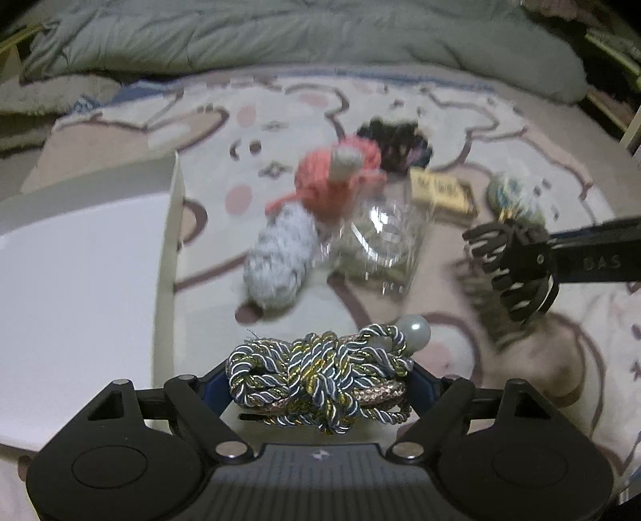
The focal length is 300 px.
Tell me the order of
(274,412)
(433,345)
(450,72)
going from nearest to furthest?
(274,412), (433,345), (450,72)

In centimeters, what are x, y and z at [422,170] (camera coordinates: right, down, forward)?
(10.8, -12.9, 28.5)

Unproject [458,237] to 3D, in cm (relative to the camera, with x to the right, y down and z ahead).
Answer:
(13.7, -5.6, 27.1)

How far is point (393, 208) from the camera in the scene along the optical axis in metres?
0.233

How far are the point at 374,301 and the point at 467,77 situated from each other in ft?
2.476

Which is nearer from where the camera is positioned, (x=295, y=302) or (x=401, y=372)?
(x=401, y=372)

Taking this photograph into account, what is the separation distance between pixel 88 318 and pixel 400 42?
82.2cm

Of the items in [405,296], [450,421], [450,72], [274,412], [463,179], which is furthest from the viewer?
[450,72]

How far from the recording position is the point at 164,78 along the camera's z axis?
1.572 feet

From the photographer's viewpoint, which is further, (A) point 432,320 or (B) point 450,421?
(A) point 432,320

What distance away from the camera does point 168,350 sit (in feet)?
0.614

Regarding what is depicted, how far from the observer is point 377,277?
0.720ft

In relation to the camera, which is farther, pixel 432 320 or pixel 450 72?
pixel 450 72

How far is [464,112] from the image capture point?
1.392 feet

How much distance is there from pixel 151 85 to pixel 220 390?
1.890 feet

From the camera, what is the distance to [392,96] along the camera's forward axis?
1.370 feet

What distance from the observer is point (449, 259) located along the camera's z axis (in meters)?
0.256

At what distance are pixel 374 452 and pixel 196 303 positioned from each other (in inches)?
7.74

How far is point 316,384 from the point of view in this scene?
11.5 cm

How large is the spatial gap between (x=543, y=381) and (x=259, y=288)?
9.81 inches

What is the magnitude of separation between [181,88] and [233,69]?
0.588 feet

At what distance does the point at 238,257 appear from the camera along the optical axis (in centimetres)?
24.3

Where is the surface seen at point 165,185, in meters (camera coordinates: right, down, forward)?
(-0.165, -0.115, 0.275)
